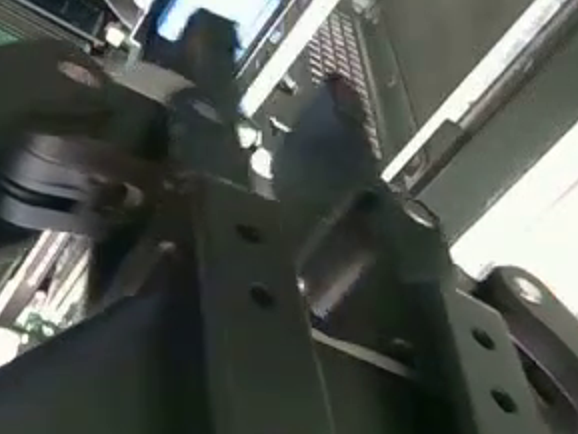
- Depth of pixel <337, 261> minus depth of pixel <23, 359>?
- ~5.2 centimeters
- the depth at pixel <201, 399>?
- ~7.0 centimeters
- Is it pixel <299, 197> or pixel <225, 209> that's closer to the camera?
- Pixel <225, 209>
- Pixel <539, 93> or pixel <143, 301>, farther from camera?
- Pixel <539, 93>
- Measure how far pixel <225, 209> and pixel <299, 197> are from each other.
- ~4.5 centimeters
